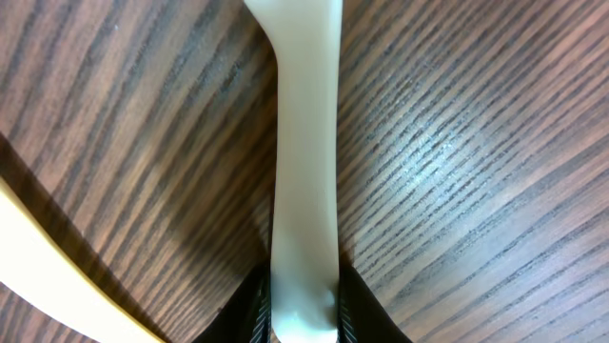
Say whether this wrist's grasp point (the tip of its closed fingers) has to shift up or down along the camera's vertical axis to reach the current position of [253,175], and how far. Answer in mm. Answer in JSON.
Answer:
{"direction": "up", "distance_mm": 33}

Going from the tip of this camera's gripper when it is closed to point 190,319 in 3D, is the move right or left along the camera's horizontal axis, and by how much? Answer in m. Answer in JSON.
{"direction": "left", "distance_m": 0.038}

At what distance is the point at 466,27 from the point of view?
0.063 metres

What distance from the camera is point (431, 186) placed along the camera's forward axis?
0.265ft

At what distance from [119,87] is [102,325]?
0.264 ft

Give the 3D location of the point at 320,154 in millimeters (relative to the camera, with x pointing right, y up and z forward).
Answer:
(4, 4, 73)

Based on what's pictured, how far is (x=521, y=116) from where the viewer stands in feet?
0.237

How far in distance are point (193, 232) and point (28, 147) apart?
0.148ft

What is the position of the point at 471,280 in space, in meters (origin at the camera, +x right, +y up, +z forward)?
(0.054, -0.035, 0.097)

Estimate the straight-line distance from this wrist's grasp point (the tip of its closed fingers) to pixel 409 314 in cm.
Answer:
4.1

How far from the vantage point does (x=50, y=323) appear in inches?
4.21

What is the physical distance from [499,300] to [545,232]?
29 mm

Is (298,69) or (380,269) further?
(380,269)

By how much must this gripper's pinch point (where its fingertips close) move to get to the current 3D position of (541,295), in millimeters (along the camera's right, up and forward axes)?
(79, -7, 6)

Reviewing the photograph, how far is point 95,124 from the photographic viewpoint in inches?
2.86

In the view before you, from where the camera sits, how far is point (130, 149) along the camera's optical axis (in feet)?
0.248

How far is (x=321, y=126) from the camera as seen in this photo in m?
0.070

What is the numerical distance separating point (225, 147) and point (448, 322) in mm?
97

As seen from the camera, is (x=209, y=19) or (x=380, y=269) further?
(x=380, y=269)

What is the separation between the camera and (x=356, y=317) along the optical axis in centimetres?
6.6

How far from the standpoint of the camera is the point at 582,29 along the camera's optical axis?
0.208 ft

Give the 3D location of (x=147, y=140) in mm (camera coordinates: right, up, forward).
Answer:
(-38, 7, 75)

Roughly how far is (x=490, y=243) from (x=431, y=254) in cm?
1.7

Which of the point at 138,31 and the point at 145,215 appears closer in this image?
the point at 138,31
